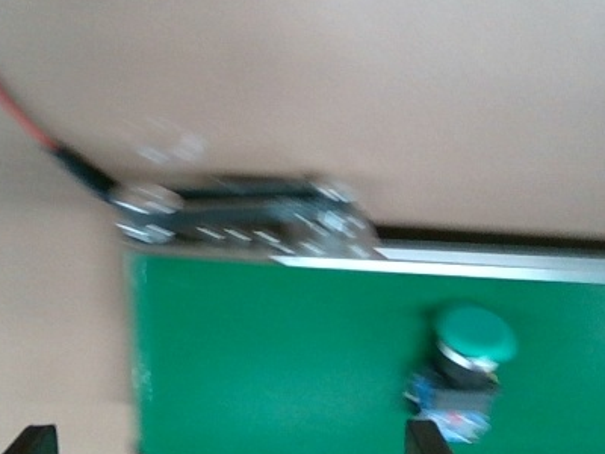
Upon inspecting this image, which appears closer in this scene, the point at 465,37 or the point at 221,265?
the point at 221,265

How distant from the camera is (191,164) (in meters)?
0.35

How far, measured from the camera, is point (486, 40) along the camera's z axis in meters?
0.33

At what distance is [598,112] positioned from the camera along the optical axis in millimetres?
354

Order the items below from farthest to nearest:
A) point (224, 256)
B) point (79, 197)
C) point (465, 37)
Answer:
point (79, 197) → point (465, 37) → point (224, 256)

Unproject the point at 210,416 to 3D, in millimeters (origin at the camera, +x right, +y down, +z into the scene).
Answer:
(-55, 113, 350)

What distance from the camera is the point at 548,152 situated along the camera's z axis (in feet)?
1.19

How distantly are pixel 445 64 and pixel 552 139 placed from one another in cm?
8.5

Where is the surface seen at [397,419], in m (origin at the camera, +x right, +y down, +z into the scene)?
(0.056, 0.116, 0.358)

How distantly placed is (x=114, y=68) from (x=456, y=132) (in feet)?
0.66

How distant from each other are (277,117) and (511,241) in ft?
0.58

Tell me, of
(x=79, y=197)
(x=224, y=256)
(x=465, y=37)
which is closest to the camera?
(x=224, y=256)

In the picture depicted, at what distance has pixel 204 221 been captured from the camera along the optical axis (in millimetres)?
300

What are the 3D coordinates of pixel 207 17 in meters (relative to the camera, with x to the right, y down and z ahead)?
(-0.051, -0.113, 0.312)

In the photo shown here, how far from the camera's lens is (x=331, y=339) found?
329 mm

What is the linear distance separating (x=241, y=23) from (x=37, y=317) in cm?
24.0

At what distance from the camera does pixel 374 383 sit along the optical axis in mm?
345

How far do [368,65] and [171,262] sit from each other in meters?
0.15

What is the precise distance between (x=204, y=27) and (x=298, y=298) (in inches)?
6.11

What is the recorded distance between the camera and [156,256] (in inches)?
11.79

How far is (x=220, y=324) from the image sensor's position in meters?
0.32

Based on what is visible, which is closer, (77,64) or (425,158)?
(77,64)
